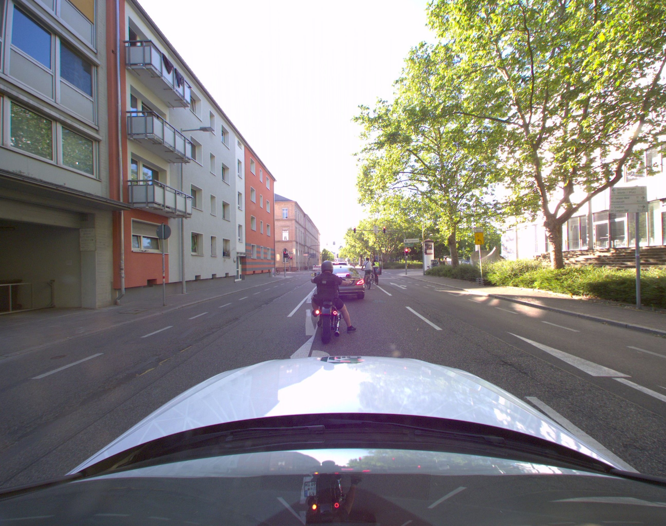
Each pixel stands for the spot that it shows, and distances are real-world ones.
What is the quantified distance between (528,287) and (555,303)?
3.59 metres

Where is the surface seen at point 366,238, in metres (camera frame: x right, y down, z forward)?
(7.07, -5.46, 60.81)

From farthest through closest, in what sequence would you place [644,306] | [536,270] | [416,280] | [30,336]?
[416,280] → [536,270] → [644,306] → [30,336]

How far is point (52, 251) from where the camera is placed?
906 cm

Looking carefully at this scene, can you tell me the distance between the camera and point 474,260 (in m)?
17.7

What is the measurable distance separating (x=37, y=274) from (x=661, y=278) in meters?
20.4

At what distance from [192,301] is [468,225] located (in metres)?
25.4

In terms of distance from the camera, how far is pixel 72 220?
8.64 meters

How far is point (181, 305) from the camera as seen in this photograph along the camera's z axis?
9.79 metres

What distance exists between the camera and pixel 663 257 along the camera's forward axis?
12591mm

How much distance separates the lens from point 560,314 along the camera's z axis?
7347 mm

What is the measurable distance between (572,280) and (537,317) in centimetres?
473

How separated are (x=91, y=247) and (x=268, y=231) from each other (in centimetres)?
2130

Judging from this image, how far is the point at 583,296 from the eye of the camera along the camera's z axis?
30.0 feet

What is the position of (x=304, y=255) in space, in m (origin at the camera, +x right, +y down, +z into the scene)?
(-8.01, -1.36, 60.30)

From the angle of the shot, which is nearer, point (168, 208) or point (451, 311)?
point (451, 311)

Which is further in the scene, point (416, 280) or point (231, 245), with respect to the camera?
point (416, 280)

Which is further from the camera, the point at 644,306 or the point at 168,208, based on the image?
the point at 168,208

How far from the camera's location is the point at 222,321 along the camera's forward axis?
23.2 ft

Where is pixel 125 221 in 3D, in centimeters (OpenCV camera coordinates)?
(-844, -157, 989)

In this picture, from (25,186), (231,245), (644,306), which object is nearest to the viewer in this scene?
(25,186)

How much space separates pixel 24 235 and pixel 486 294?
18.8 m

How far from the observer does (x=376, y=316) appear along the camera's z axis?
7074mm
